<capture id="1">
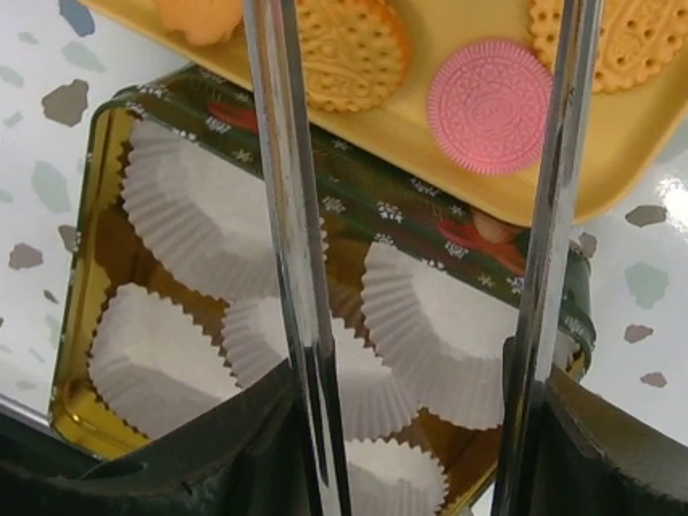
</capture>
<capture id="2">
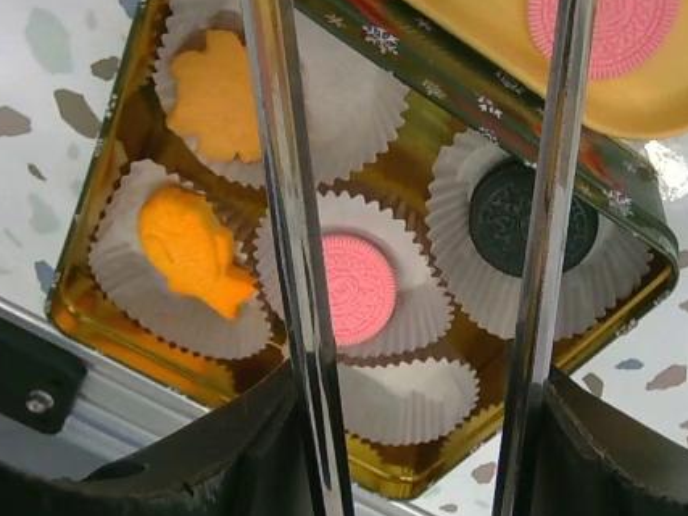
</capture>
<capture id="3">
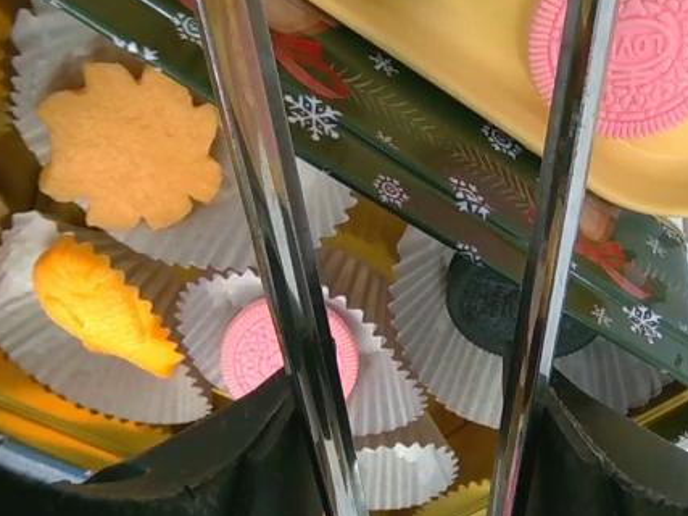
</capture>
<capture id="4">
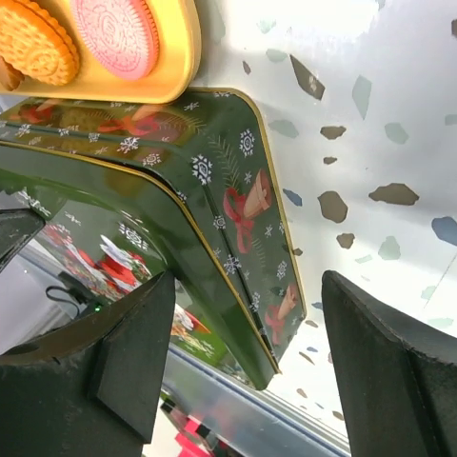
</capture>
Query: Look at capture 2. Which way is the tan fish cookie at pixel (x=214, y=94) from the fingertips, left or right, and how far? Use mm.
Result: 68 left
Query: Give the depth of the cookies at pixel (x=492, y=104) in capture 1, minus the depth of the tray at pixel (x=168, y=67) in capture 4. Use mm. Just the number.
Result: 43
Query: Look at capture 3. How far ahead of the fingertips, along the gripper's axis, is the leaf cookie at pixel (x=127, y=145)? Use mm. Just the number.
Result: 41
